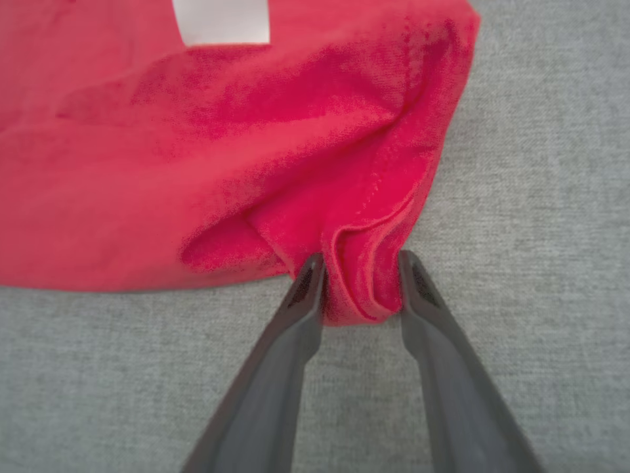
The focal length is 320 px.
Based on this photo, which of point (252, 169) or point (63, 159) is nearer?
point (252, 169)

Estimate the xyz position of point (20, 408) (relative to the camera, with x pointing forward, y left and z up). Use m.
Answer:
(0.125, 0.109, -0.064)

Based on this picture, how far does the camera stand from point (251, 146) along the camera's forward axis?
122 mm

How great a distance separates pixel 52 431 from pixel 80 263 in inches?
2.37

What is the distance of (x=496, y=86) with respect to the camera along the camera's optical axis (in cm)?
10.9

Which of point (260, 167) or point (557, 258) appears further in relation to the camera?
point (260, 167)

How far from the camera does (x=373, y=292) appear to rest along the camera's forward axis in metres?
0.099

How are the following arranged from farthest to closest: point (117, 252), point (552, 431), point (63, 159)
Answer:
point (63, 159) > point (117, 252) > point (552, 431)

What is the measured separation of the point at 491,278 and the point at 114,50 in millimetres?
201

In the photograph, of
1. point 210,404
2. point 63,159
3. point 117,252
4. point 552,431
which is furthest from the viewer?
point 63,159

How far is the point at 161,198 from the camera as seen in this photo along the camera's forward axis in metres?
0.125

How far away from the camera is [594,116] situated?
0.098 metres

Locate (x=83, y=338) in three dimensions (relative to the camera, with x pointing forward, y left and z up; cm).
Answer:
(12.4, 8.4, -3.7)

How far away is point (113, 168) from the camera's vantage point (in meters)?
0.142

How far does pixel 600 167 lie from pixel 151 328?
6.24 inches

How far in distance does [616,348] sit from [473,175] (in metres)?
0.064

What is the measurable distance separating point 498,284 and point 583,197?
39 mm

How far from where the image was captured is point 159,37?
0.153 metres

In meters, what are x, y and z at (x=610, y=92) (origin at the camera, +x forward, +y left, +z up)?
(0.099, -0.101, 0.050)

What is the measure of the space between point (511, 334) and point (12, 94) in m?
0.253

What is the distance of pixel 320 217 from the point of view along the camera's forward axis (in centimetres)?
11.3

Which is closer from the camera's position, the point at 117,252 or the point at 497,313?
the point at 497,313

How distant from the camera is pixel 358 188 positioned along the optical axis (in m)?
0.112
